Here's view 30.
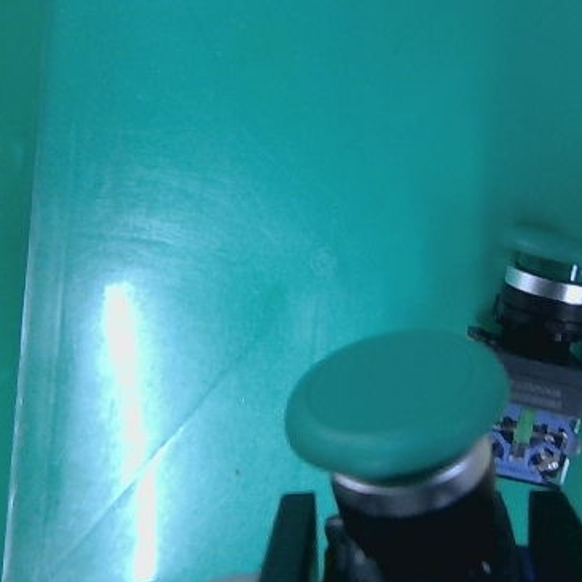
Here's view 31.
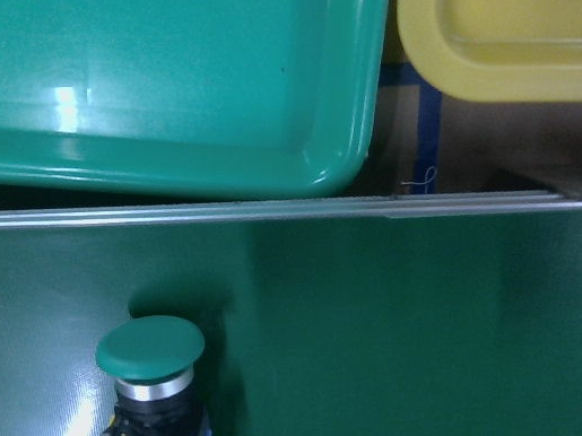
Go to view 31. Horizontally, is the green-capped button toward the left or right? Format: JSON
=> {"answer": "left"}
